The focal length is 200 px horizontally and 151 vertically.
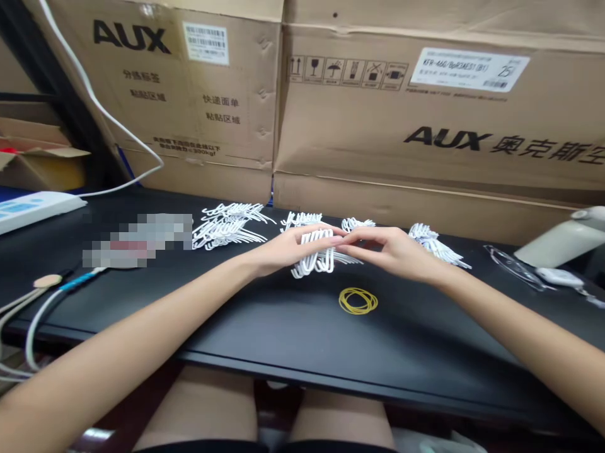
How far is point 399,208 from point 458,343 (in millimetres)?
343

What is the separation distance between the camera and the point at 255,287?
0.29 meters

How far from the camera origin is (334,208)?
0.49 meters

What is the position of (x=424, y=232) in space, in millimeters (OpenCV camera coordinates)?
(260, 18, 416)

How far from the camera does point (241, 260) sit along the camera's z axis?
23.1cm

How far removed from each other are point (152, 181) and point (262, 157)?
32.2cm

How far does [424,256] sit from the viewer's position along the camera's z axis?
0.672ft

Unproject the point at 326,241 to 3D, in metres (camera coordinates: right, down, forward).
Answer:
(0.029, 0.024, 0.240)

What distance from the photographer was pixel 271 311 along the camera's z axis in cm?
27.2

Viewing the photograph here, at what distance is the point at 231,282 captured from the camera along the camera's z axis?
22.7 centimetres

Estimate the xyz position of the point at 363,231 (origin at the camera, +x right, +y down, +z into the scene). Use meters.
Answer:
(0.075, 0.008, 0.239)

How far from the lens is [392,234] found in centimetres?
22.2

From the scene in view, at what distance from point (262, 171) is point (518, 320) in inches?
19.34

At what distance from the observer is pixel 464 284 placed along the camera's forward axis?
0.19 metres

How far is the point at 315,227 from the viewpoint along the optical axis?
0.27 metres

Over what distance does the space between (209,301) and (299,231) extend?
0.15m
